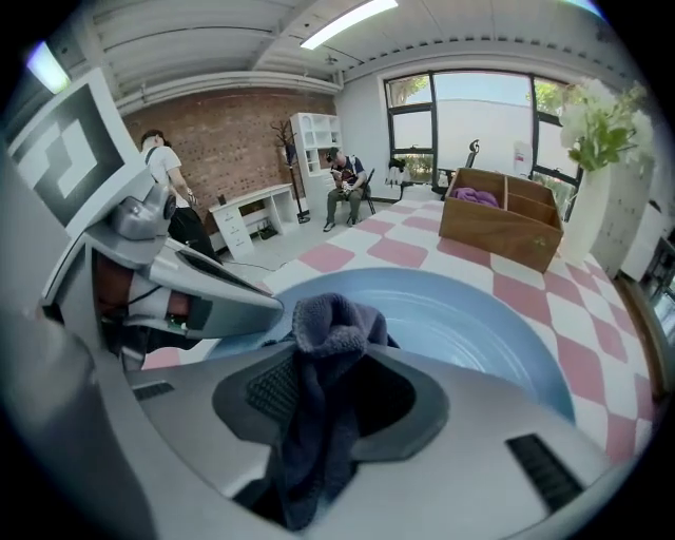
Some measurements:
[request] Need the farther of the spot at (265, 152) and the spot at (430, 201) from the camera.
[reply] spot at (265, 152)
[request] Is the distance from the camera to the spot at (368, 169) smaller than the distance from the camera to the spot at (344, 222)? Reply YES or NO.
[reply] NO
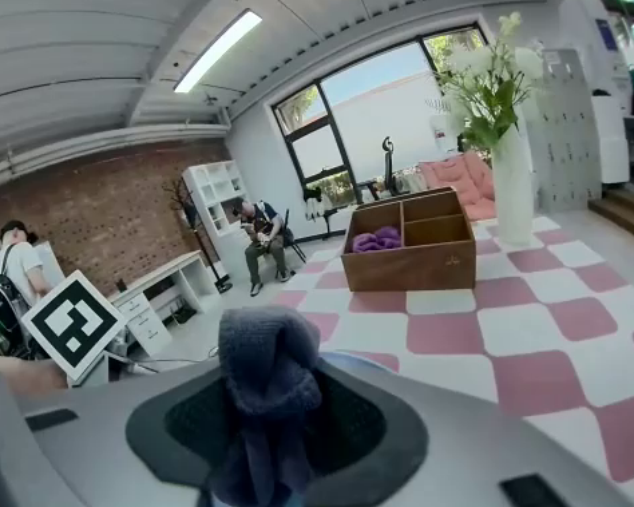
[request] Need the farther of the spot at (328, 225) and the spot at (444, 173) from the camera.
[reply] spot at (328, 225)
[request] Is the distance from the camera to the spot at (294, 379) smaller than the distance from the camera to the spot at (260, 79)? Reply YES or NO.
[reply] YES
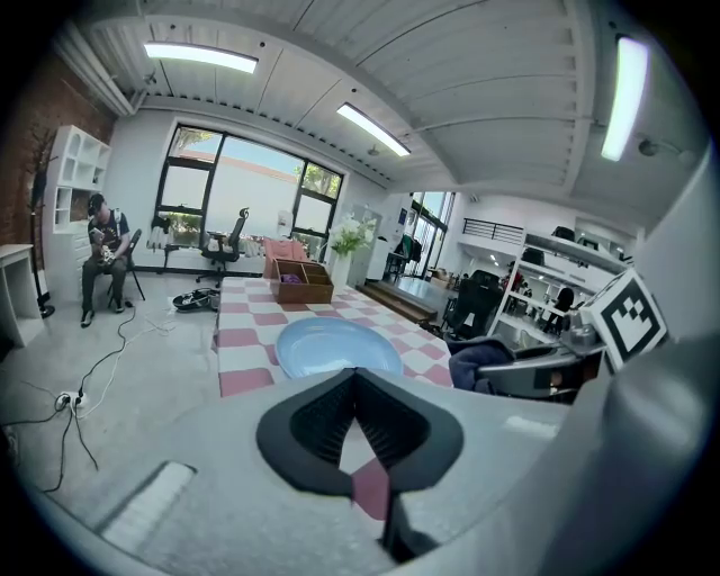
[request] Need the farther of the spot at (483, 349) and the spot at (306, 152) from the camera.
[reply] spot at (306, 152)
[request] Is the distance from the camera to the spot at (402, 241) smaller than the distance from the camera to the spot at (334, 137)? Reply YES or NO.
[reply] NO
